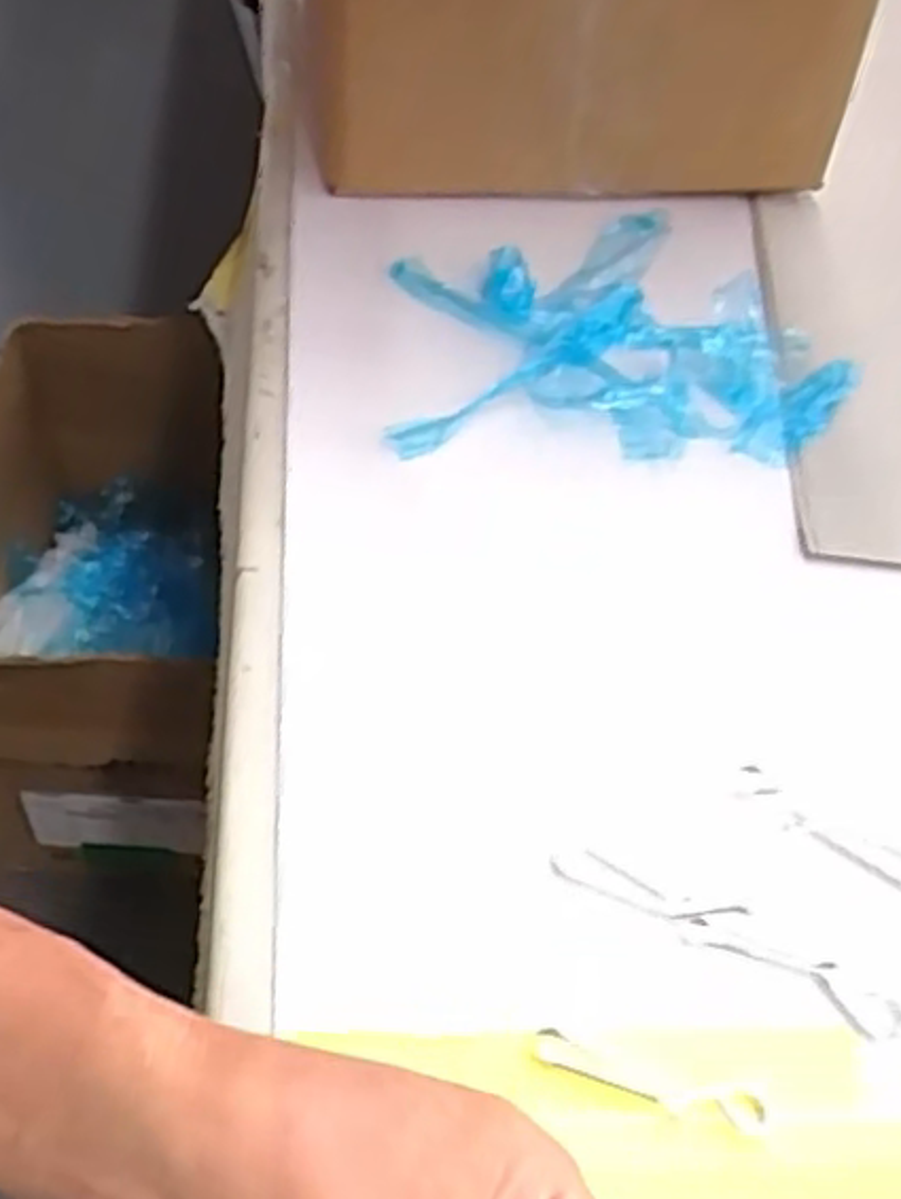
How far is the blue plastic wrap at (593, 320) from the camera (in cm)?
55.2
